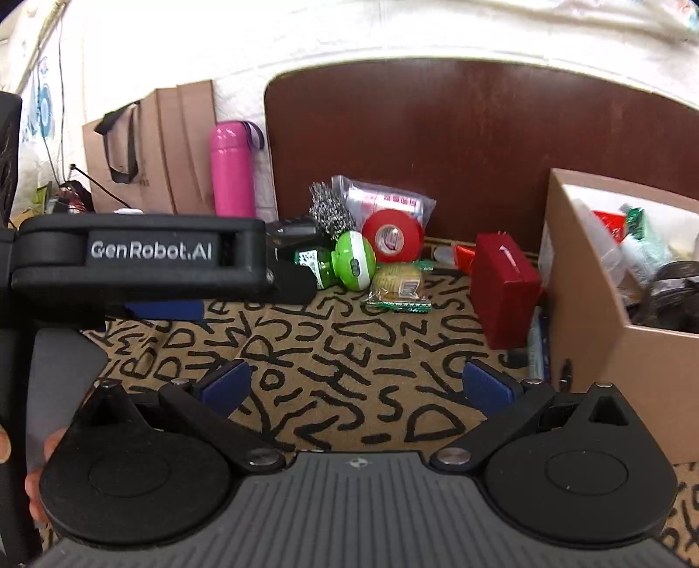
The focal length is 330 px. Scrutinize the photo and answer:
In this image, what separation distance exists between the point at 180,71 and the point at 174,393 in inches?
23.29

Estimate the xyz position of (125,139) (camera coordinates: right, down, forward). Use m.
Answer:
(-0.400, -0.248, 0.410)

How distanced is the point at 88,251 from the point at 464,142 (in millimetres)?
358

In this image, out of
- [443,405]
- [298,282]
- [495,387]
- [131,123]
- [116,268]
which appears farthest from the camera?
[131,123]

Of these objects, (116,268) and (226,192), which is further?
(226,192)

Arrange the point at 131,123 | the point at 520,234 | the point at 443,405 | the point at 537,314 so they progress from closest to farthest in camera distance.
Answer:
the point at 443,405 < the point at 537,314 < the point at 520,234 < the point at 131,123

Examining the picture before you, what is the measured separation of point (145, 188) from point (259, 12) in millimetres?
340

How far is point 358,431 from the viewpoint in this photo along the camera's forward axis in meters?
0.19

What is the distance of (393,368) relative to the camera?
24.2 centimetres

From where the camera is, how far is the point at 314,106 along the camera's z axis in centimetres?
37.5

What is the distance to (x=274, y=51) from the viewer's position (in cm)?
36.2

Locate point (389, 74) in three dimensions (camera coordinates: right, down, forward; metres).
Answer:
(0.035, -0.243, 0.321)

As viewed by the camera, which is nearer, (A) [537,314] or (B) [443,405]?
(B) [443,405]

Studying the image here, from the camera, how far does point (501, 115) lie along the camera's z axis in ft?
0.97

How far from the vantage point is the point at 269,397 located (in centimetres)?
22.2

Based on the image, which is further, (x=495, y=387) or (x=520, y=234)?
(x=520, y=234)

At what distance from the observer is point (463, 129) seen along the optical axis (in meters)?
0.32

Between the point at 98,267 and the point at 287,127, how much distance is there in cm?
39.9

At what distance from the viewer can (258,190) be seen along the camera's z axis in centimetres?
48.0

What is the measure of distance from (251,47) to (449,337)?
468mm

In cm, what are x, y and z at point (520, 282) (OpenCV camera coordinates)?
(11.6, -0.2, 21.5)

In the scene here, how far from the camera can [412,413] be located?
0.20 metres

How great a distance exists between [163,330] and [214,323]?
0.06 m
